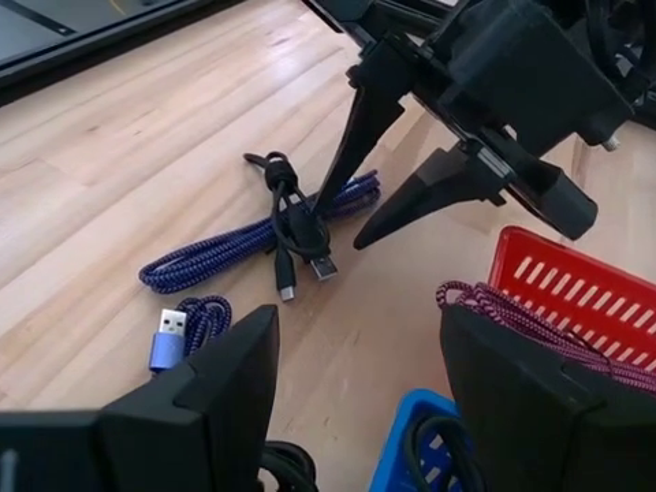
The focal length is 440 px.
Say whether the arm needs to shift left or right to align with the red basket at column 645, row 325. Right, no doubt.
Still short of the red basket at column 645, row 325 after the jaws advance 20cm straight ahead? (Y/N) N
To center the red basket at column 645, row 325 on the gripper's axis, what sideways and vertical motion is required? Shift 15.3cm right and 5.7cm down.
